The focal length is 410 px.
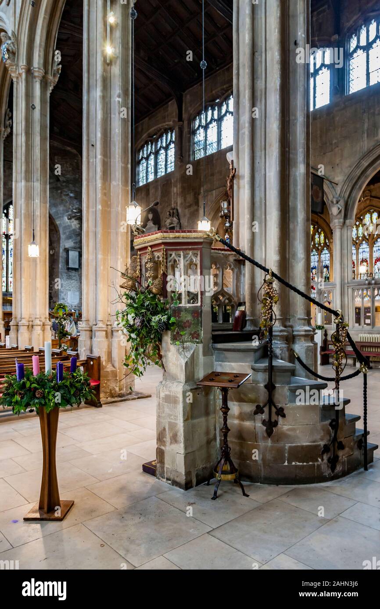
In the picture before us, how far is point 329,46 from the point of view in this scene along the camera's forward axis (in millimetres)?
14672

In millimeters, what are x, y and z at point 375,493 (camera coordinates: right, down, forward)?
(1642, 1673, 3609)

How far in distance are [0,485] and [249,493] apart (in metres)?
2.32

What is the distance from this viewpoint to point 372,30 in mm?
13750

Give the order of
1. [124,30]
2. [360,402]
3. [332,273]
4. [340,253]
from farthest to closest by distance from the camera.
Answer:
[332,273], [340,253], [124,30], [360,402]

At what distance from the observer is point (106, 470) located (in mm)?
4207

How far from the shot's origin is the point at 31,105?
11.9 m

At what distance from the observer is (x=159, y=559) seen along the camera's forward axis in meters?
2.58

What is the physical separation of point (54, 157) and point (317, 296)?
664 inches

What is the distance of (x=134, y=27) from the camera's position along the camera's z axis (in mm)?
16500

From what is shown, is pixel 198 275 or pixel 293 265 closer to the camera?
pixel 198 275

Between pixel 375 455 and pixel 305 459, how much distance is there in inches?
52.6

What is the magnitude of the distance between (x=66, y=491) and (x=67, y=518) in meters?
0.56

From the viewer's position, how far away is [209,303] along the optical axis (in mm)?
4133

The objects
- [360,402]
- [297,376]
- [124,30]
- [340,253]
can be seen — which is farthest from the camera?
[340,253]

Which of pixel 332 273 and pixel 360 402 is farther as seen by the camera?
pixel 332 273

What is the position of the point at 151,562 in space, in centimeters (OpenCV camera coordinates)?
(-24, 162, 255)

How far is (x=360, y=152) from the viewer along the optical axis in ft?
45.1

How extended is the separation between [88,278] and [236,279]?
397 cm

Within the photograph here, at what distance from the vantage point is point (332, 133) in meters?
14.5

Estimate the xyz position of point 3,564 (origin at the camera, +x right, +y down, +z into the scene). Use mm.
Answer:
(-1167, 1632, 2553)

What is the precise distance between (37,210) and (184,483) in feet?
33.6

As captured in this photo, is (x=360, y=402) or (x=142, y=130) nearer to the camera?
(x=360, y=402)
